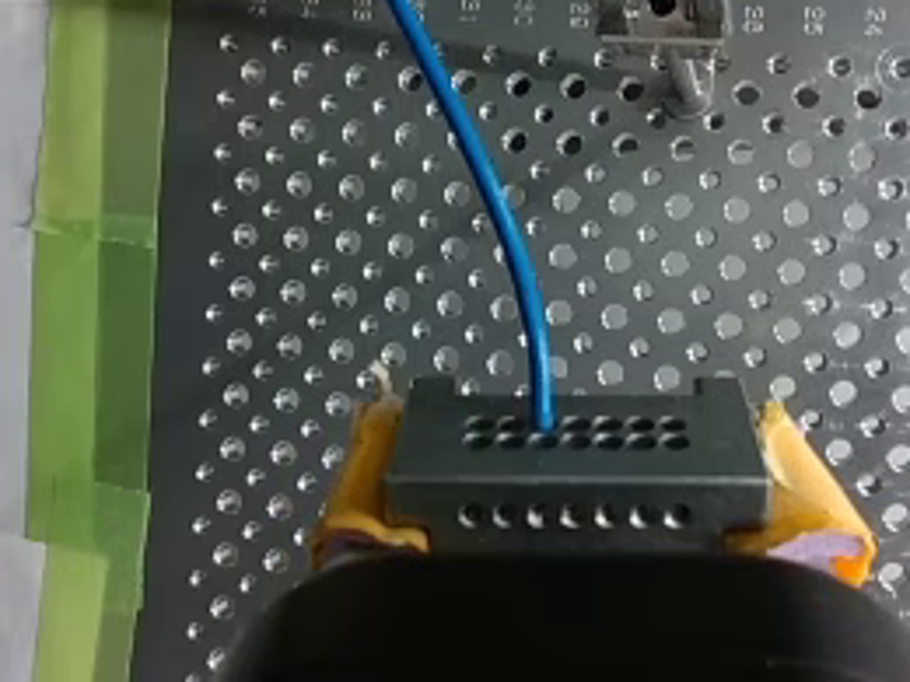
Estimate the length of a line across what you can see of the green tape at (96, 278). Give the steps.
True size ≈ 4.8 cm
Edges: (32, 324), (151, 329)
Size in pixels = √((151 - 32)² + (329 - 324)²) = 119 px
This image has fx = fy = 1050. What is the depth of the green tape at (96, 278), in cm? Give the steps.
Distance from the camera = focal length · true size / size in pixels = 1050 · 4.8 / 119 = 42.4 cm
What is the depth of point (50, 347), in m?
0.41
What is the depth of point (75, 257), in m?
0.40
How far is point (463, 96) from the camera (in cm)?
37.7
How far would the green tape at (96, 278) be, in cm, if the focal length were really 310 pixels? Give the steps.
Distance from the camera = focal length · true size / size in pixels = 310 · 4.8 / 119 = 12.5 cm
